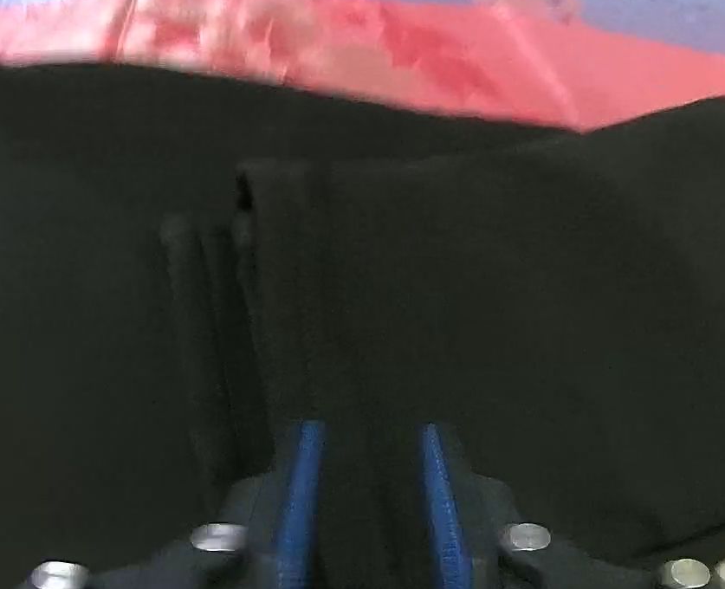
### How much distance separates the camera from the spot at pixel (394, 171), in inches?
Seen from the camera, the spot at pixel (394, 171) lies at a depth of 6.3 in.

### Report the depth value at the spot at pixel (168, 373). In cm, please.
The estimated depth of the spot at pixel (168, 373) from the camera is 13.2 cm.

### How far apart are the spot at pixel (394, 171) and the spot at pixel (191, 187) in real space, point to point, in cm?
The spot at pixel (191, 187) lies at a distance from the spot at pixel (394, 171) of about 6.2 cm.

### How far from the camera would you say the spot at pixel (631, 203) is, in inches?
Seen from the camera, the spot at pixel (631, 203) lies at a depth of 6.5 in.

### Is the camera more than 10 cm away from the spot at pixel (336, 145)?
yes

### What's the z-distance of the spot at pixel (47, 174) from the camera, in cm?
Measured from the camera, the spot at pixel (47, 174) is 14.6 cm away.

